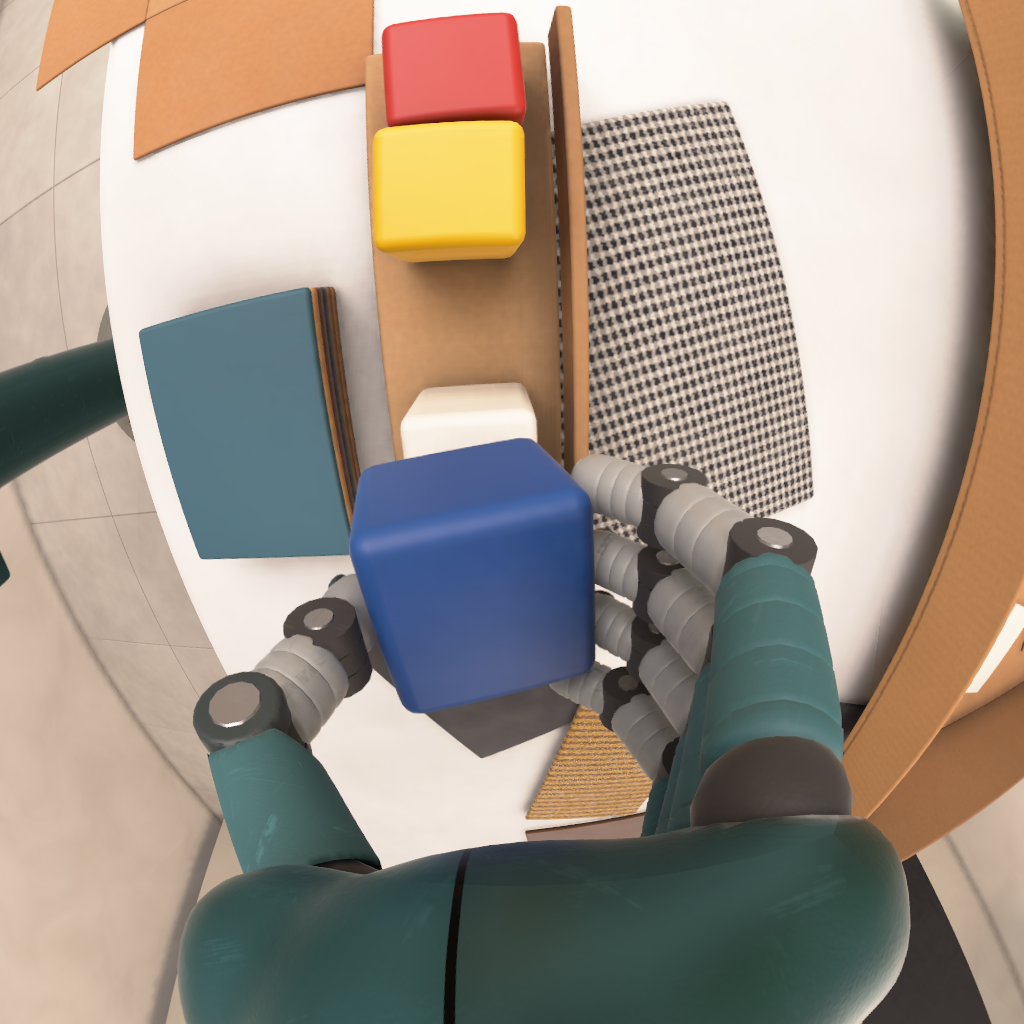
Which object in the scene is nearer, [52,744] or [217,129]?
[217,129]

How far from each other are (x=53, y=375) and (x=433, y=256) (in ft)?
2.477

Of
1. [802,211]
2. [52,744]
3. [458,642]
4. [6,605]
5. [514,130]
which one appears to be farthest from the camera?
[52,744]

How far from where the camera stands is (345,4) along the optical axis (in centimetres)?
16.0

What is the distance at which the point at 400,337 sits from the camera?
0.803ft

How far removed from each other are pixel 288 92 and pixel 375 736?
1.776 feet

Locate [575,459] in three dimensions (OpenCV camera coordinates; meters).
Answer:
(0.032, -0.026, 0.238)

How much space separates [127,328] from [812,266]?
19.13 inches

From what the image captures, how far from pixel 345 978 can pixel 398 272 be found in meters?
0.268

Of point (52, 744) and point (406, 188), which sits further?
point (52, 744)

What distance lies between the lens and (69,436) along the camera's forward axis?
0.540 metres

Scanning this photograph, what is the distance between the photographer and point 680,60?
190 mm

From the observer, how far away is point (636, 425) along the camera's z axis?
0.971 ft

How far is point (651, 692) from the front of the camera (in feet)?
0.393

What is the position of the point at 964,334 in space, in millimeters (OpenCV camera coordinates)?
(408, -160, 268)

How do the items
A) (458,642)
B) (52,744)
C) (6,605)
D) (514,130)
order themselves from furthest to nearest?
(52,744), (6,605), (514,130), (458,642)

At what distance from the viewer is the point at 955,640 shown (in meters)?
0.285

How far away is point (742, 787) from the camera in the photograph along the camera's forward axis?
0.125 ft

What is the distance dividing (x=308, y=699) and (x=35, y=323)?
5.245 feet

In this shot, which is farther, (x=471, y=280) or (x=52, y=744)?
(x=52, y=744)

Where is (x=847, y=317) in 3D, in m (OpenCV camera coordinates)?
(0.246, -0.143, 0.268)

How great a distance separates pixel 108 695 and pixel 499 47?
226.6 centimetres

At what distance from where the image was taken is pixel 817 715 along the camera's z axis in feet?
0.140
